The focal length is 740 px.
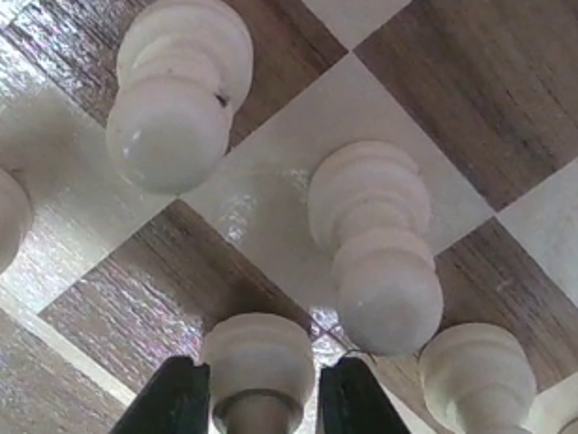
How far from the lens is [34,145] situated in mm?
94

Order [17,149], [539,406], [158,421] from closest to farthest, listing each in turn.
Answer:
[158,421] < [17,149] < [539,406]

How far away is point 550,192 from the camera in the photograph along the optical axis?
99 mm

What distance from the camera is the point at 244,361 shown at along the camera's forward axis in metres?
0.099

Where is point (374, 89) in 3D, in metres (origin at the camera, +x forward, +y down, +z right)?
(0.091, -0.016, 0.011)

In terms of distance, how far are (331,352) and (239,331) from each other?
0.055 feet

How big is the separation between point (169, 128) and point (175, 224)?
0.037m

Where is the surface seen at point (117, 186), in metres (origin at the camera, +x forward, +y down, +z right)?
(0.098, -0.004, -0.023)

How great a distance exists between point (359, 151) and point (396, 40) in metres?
0.014

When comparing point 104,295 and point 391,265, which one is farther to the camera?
point 104,295

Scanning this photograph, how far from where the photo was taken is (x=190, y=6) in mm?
80

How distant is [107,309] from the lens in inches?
4.25

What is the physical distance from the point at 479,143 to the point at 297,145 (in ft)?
0.076

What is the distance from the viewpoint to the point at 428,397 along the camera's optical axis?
0.109 m

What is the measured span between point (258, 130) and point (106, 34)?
2.2 cm

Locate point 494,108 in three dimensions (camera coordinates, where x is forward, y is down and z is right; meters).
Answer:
(0.092, -0.014, 0.026)

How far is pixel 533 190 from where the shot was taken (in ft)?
0.323

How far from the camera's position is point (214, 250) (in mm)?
103

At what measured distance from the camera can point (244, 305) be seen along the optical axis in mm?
108

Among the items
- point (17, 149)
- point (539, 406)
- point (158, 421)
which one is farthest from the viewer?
point (539, 406)

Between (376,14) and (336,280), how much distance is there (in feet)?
0.105

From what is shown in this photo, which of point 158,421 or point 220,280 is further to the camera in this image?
point 220,280

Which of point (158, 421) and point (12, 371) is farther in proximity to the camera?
point (12, 371)
